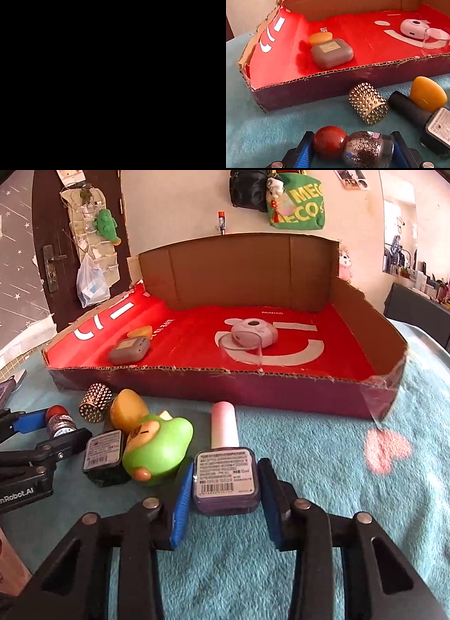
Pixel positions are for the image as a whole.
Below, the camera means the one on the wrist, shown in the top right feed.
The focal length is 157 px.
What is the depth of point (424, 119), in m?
0.116
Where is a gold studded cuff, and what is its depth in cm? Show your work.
Pixel: (368, 102)
Endpoints: (355, 86), (381, 120)
Span in the image = sqrt((381 - 355)^2 + (120 - 86)^2) = 43 px
Physical span ≈ 3.7 cm
Distance = focal length * physical span / span in the image = 157 * 3.7 / 43 = 13.5 cm
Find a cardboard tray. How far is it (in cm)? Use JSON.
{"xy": [378, 74], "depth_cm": 13.8}
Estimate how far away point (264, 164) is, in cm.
11.0
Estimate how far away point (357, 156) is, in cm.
9.7
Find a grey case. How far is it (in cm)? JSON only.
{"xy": [331, 53], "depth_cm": 18.3}
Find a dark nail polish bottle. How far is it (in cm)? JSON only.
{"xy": [429, 123], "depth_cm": 10.9}
